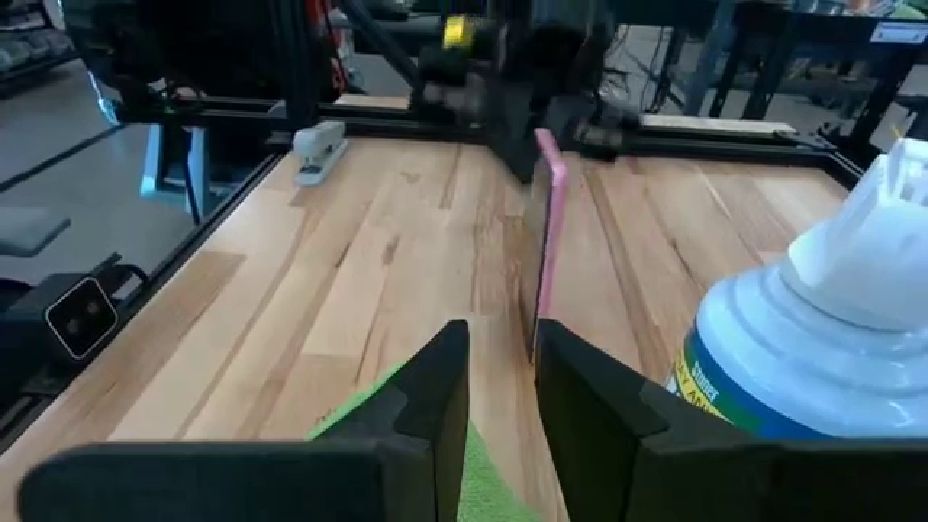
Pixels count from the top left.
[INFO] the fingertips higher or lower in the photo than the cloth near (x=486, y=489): higher
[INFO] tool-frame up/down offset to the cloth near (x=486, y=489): down 0.11 m
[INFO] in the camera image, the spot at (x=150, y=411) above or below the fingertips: below
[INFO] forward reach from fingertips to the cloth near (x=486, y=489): 0.06 m
